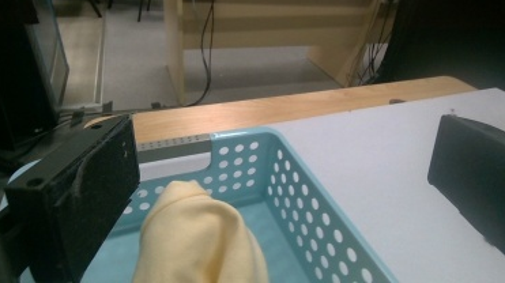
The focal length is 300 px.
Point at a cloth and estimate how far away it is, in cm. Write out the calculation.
Pixel: (198, 238)
Opposite edges: (140, 231), (251, 231)
Span in the image = 251 - 140 = 111 px
True span ≈ 6.3 cm
Depth = focal length × true span / span in the image = 300 × 6.3 / 111 = 17.0 cm
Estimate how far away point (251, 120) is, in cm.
47.2
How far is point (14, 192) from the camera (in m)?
0.054
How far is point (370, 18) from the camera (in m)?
1.819
